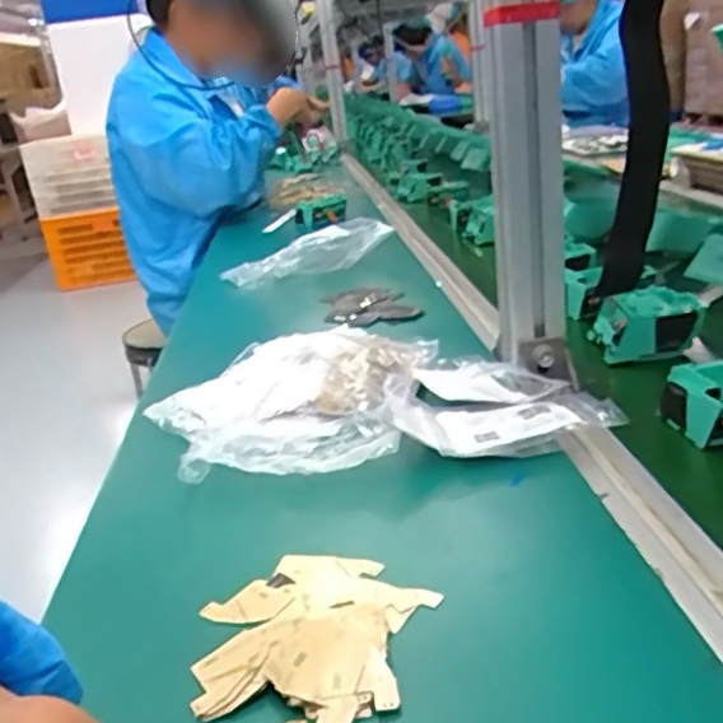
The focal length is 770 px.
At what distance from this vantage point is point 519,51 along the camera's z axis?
19.59 inches

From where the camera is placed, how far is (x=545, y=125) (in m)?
0.524

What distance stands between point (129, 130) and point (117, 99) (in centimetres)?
5.7

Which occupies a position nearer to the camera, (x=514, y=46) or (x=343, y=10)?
(x=514, y=46)

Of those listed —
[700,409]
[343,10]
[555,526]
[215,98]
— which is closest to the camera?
[555,526]

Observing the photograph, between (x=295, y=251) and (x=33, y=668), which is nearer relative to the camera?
(x=33, y=668)

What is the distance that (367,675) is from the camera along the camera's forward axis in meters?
0.313

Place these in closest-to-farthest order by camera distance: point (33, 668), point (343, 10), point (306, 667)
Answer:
point (33, 668), point (306, 667), point (343, 10)

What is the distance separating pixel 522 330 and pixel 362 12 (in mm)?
1814

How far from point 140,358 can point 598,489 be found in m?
1.418

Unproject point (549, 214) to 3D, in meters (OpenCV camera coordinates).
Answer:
(0.133, -0.104, 0.546)

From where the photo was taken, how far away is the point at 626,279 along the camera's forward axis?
0.421m

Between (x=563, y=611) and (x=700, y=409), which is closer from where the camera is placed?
(x=563, y=611)

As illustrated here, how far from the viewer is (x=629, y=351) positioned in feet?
1.985

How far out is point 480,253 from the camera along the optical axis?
3.493 ft

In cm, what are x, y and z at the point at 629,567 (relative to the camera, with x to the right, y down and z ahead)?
(12.7, 9.8, 36.8)

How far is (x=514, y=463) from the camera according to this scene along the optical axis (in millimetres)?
469

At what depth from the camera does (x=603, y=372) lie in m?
0.621

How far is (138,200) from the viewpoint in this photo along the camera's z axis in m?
1.488

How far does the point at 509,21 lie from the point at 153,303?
1.212 meters

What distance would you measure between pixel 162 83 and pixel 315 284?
0.685 m

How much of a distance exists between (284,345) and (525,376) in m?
0.203

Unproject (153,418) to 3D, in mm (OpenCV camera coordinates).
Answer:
(-160, 44, 595)
